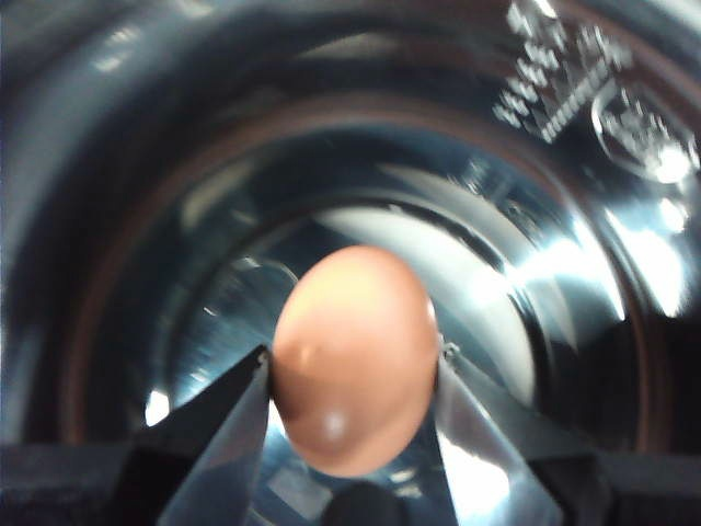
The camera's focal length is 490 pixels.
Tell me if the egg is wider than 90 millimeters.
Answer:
no
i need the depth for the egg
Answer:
109 millimeters
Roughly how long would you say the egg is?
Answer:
56 millimeters
